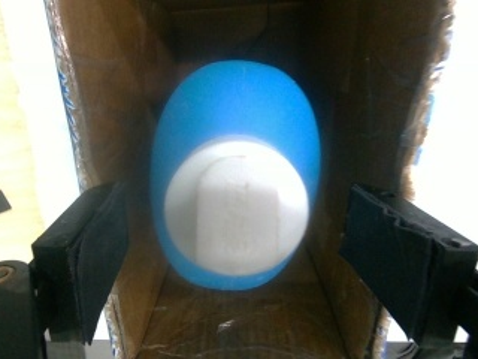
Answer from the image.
Operator: How wide should I open the fingers to get around the white cap at <235, 201>?
Robot: 3.2 cm
Operator: Which of the box at <360, 50> and the white cap at <235, 201> is the camera farther from?
Robot: the box
